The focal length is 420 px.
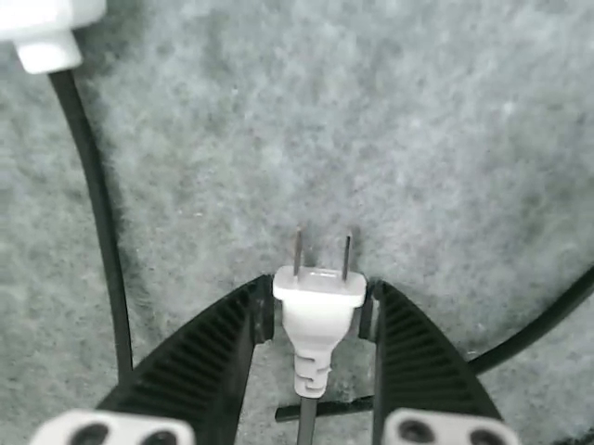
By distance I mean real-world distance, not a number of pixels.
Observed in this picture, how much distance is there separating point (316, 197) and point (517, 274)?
62 millimetres

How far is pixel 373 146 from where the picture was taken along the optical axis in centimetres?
10.4

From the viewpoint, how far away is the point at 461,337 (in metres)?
0.131

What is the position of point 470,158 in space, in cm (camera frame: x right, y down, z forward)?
(4.1, -1.6, 10.5)

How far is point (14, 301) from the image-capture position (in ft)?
0.425

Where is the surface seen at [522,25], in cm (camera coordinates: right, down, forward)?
(4.7, -4.3, 9.1)

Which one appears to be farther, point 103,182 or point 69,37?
point 103,182

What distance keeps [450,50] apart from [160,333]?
0.378 ft

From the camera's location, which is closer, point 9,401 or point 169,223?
point 169,223

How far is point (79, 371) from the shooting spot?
14.2cm

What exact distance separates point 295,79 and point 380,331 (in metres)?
0.064

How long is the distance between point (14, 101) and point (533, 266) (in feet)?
0.467

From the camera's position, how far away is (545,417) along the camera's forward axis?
147mm

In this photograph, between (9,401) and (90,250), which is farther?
(9,401)

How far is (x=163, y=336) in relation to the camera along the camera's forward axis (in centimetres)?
13.5

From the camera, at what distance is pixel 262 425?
0.153 meters

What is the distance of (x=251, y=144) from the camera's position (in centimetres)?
10.5

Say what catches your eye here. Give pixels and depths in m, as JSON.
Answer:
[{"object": "small white two-prong plug", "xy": [316, 306], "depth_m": 0.114}, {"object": "grey felt mat", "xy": [445, 140], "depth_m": 0.103}]
